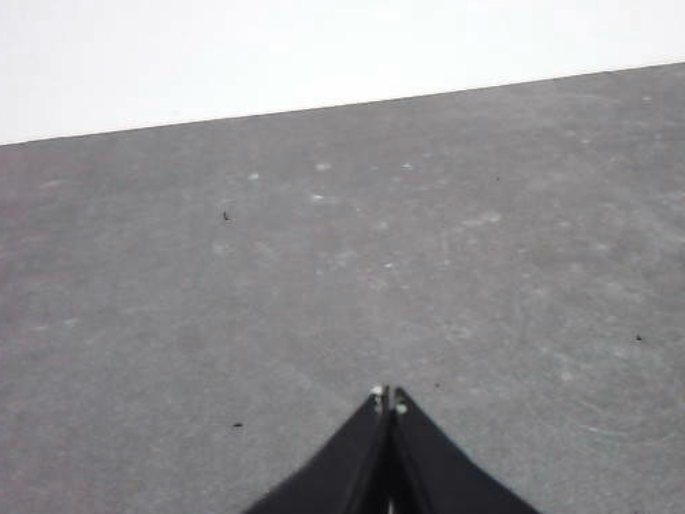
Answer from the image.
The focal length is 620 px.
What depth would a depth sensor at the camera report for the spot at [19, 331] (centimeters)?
40 cm
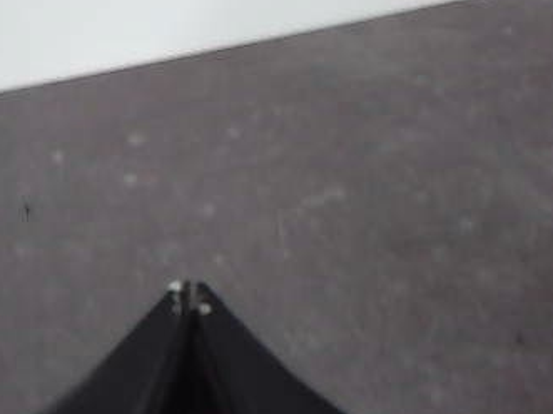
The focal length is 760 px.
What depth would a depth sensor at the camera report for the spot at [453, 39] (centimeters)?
77 cm
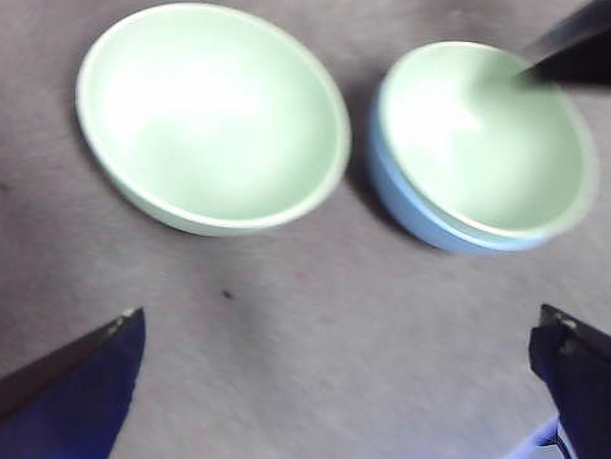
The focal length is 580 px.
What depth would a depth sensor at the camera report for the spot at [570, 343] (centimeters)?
9 cm
